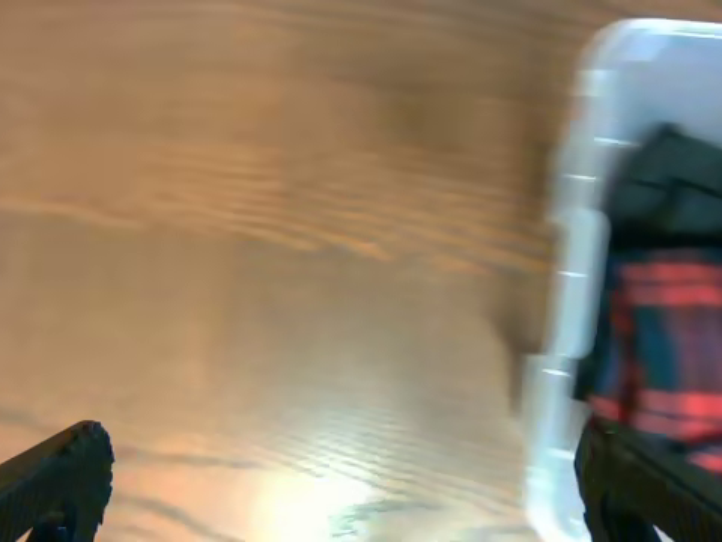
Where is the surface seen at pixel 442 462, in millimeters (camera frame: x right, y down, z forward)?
(63, 149, 383)

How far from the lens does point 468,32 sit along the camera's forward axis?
1.335ft

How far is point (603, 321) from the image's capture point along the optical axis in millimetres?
318

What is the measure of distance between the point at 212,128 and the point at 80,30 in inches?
6.66

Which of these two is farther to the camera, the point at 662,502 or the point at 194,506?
the point at 194,506

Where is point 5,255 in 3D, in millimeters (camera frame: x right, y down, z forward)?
(-331, -15, 432)

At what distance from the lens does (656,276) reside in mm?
309

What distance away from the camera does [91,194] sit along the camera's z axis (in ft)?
1.405

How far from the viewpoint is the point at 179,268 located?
1.362 feet

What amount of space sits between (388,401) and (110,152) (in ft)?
1.079

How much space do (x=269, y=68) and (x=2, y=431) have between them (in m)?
0.404

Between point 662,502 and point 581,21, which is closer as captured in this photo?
point 662,502

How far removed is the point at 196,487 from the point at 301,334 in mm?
156

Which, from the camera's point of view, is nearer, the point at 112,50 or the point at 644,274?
the point at 644,274

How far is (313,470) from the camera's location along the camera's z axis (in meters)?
0.392

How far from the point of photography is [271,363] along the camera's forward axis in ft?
1.317

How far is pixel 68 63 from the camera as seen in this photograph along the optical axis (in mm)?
440

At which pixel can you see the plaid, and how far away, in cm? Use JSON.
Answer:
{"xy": [706, 331], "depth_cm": 28.9}
